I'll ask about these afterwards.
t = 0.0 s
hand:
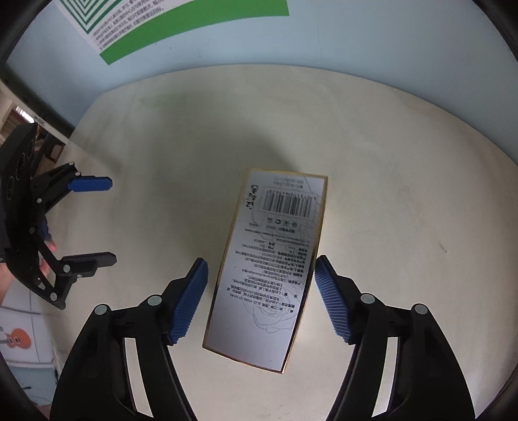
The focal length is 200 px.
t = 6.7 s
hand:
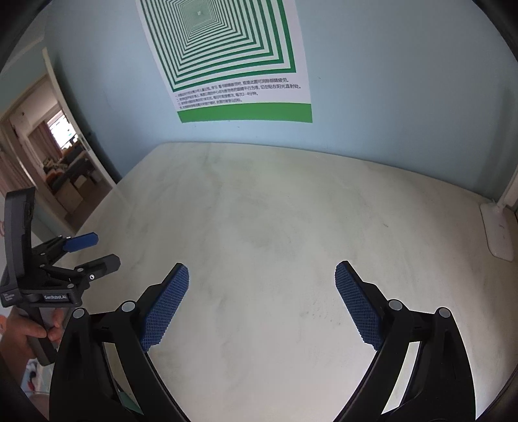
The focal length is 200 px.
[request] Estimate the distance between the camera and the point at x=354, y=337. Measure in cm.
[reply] 19.5 centimetres.
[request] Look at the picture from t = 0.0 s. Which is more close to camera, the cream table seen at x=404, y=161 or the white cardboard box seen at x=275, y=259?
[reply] The white cardboard box.
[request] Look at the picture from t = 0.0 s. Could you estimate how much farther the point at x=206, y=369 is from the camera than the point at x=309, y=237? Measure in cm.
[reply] 2.7 centimetres.
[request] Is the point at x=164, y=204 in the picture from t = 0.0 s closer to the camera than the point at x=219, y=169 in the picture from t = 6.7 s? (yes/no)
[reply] Yes.
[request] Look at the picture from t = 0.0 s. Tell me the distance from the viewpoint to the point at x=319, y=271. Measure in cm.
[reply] 9.9 centimetres.
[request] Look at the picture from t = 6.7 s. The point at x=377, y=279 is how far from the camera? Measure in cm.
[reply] 23.5 centimetres.
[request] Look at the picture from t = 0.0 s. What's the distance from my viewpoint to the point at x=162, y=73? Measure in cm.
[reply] 29.2 centimetres.
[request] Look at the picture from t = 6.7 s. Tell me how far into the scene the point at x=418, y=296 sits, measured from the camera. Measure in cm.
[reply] 19.8 centimetres.
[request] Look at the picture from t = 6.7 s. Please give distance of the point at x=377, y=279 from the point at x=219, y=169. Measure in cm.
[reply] 42.1 centimetres.
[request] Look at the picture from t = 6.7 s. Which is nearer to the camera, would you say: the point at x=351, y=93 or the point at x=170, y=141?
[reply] The point at x=351, y=93.
